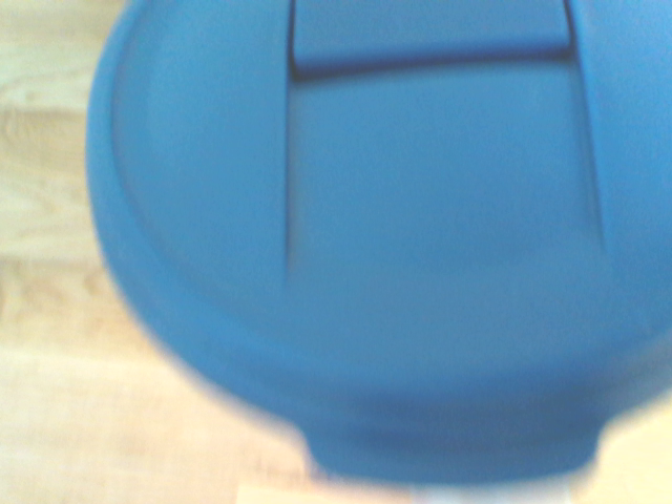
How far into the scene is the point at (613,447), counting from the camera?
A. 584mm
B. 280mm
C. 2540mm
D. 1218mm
B
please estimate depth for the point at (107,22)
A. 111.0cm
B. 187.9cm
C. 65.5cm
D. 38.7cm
D
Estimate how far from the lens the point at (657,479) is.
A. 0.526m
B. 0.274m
B
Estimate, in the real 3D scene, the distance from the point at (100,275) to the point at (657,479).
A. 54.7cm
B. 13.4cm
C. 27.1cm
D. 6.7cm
C
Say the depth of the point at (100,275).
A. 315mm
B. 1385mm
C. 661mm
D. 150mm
A
